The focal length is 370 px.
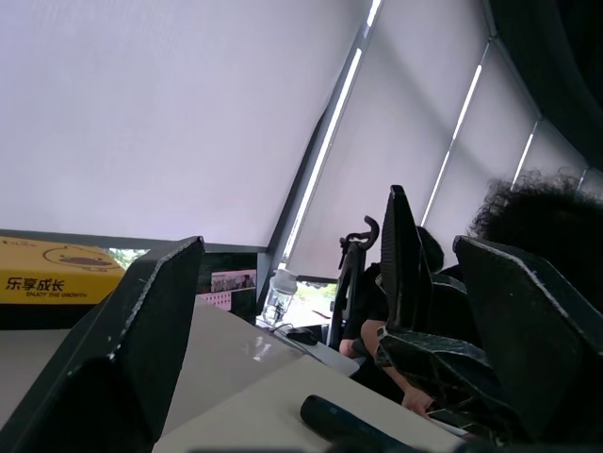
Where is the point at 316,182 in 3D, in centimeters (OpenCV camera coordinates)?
(6.5, -17.4, 154.8)

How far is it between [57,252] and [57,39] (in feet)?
1.406

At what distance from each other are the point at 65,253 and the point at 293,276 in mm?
778

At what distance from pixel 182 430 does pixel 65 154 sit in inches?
24.85

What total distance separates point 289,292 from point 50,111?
80.5cm

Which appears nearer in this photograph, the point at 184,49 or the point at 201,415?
the point at 201,415

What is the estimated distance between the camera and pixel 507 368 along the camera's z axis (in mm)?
79

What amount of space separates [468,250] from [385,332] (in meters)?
0.064

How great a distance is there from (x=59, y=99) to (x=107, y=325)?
0.831 m

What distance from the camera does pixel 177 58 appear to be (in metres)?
0.886

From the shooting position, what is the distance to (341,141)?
62.08 inches

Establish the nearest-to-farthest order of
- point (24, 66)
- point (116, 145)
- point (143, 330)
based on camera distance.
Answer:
point (143, 330)
point (24, 66)
point (116, 145)

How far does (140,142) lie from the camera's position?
0.897 metres

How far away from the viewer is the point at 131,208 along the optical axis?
0.933 meters

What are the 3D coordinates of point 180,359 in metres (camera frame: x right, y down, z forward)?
(-0.026, 0.030, 0.082)

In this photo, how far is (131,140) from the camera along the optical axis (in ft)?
2.873

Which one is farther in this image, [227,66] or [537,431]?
[227,66]

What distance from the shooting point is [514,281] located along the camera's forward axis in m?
0.076

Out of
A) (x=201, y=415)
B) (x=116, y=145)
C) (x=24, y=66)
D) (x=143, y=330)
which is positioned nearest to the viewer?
(x=143, y=330)

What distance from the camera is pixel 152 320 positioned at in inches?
2.72

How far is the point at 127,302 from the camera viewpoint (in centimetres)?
6.5

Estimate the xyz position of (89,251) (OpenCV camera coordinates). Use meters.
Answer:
(-0.327, 0.042, 0.573)

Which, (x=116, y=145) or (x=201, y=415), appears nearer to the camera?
(x=201, y=415)
